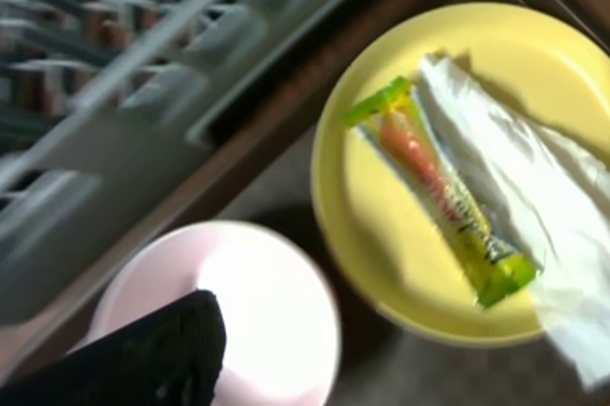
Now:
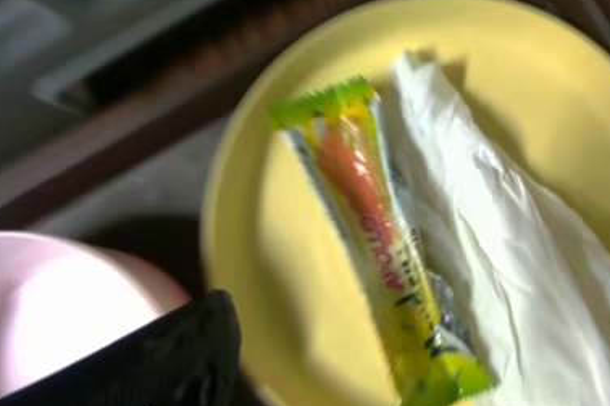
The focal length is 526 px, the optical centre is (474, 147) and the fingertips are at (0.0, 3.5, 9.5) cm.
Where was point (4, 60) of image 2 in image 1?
[173, 114]
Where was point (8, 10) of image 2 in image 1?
[176, 78]
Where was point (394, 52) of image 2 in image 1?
[418, 56]
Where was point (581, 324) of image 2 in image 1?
[590, 214]
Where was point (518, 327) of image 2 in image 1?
[547, 227]
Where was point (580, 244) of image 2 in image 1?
[577, 159]
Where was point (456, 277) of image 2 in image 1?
[496, 203]
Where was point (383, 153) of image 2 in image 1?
[426, 125]
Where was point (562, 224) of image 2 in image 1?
[562, 149]
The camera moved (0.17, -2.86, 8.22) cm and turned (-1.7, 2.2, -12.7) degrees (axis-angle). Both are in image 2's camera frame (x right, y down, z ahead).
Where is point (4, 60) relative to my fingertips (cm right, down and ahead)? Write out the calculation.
Match in image 1: (173, 114)
Lens distortion: small
With the camera's turn undone = (173, 114) rotated by (1.7, -2.2, 12.7) degrees = (161, 28)
Shift in x = 161 − 4 = 157 px
Pixels from centre = 161 − 474 = -313 px
Depth = (focal length × move right − pixels from centre × move ahead) ÷ shift = (526 × 0.17 − (-313) × 8.22) ÷ 157 = (89.42 − (-2572.86)) ÷ 157 = 2662.28 ÷ 157 = 17.0 cm
Right of the camera ≈ -15.4 cm
Down from the camera ≈ -2.8 cm
From the fingertips = (right, down, depth) − fingertips = (-15.4, -2.8, 17.0) − (0.0, 3.5, 9.5) = (-15.4, -6.3, 7.5) cm
Is that point where the fingertips would close? no
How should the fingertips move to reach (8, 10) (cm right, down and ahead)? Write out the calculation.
Match in image 1: (176, 78)
Lens distortion: small
With the camera's turn undone = (176, 78) rotated by (1.7, -2.2, 12.7) degrees = (172, -8)
Shift in x = 172 − 8 = 164 px
Pixels from centre = 172 − 474 = -302 px
Depth = (focal length × move right − pixels from centre × move ahead) ÷ shift = (526 × 0.17 − (-302) × 8.22) ÷ 164 = (89.42 − (-2482.44)) ÷ 164 = 2571.86 ÷ 164 = 15.7 cm
Right of the camera ≈ -14.1 cm
Down from the camera ≈ -4.2 cm
From the fingertips = (right, down, depth) − fingertips = (-14.1, -4.2, 15.7) − (0.0, 3.5, 9.5) = (-14.1, -7.7, 6.2) cm
Is that point where the fingertips would close? no
